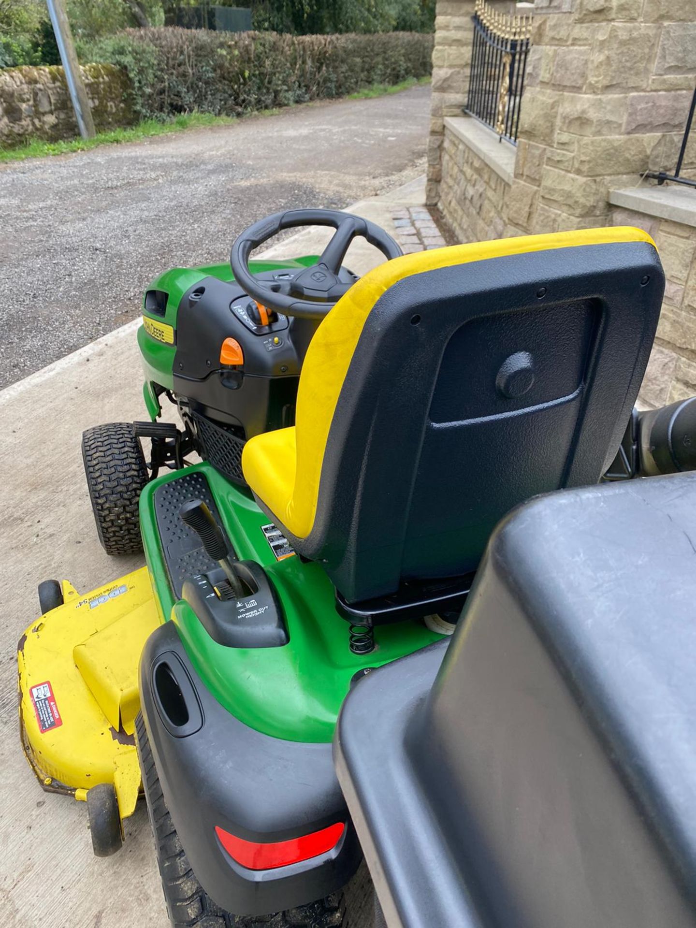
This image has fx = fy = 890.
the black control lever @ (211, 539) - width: 4 centimetres.
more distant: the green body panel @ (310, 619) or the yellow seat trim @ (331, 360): The green body panel.
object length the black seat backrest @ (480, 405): 54 centimetres.
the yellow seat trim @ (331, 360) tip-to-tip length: 54 centimetres.
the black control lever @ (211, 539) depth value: 151 centimetres.
